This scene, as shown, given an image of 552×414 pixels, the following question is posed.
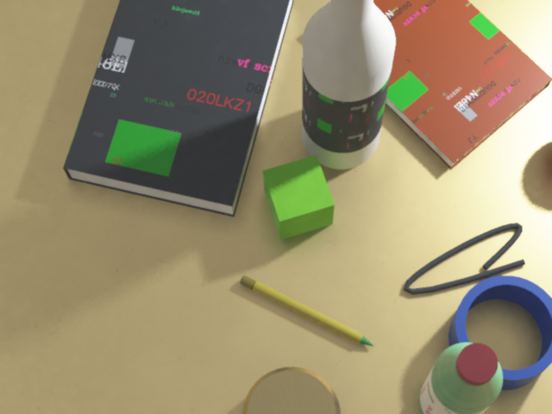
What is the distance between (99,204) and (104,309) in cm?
10.4

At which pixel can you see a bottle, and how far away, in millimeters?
(462,381), 841 millimeters

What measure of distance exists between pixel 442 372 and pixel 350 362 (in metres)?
0.150

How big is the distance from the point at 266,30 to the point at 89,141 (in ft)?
0.670

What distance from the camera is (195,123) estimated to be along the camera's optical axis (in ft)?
3.446

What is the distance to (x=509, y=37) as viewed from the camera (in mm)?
1110

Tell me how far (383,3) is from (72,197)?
1.194ft

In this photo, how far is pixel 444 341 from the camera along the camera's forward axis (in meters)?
1.003

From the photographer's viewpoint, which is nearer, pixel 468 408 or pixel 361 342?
pixel 468 408

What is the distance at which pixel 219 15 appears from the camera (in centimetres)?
109.1

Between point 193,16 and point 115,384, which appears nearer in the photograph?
point 115,384

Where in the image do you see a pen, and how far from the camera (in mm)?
(304,310), 1006 mm

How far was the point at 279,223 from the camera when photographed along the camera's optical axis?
3.294ft

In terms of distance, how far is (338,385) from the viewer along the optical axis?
3.252 ft

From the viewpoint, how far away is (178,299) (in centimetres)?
102.2

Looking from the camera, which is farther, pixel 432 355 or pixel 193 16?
pixel 193 16

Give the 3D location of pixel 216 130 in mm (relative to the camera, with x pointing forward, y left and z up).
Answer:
(1047, 57, 73)

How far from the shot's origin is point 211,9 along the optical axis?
109.3cm

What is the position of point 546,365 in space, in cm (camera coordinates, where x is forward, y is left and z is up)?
(94.6, -23.2, -13.6)
